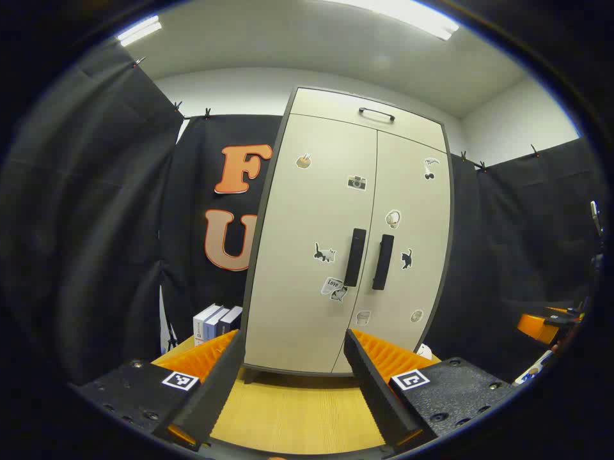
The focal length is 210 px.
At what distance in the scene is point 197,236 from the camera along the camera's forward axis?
103.1 centimetres

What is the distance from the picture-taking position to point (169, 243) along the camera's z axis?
0.97 metres

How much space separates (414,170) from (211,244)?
101.6 centimetres

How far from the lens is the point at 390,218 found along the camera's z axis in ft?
1.66

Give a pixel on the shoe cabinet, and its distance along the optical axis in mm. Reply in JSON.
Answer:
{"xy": [297, 255], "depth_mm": 489}

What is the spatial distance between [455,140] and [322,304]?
1.76 metres

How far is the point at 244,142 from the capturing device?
1064 millimetres

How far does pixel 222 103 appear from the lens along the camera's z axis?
1102 mm

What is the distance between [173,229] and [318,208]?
922 millimetres

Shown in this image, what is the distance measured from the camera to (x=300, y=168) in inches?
19.90

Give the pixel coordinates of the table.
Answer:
(297,409)

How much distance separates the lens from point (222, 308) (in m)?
0.65

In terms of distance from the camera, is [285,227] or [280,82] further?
[280,82]

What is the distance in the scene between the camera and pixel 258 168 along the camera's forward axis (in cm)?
104.7

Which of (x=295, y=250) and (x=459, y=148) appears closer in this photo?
(x=295, y=250)

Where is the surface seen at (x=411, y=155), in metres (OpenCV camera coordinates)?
(0.319, -0.256, 0.525)

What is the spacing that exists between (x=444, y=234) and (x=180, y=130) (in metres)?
1.54

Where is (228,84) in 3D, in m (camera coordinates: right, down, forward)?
(-0.590, -1.293, 1.114)

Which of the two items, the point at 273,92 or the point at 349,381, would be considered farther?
the point at 273,92
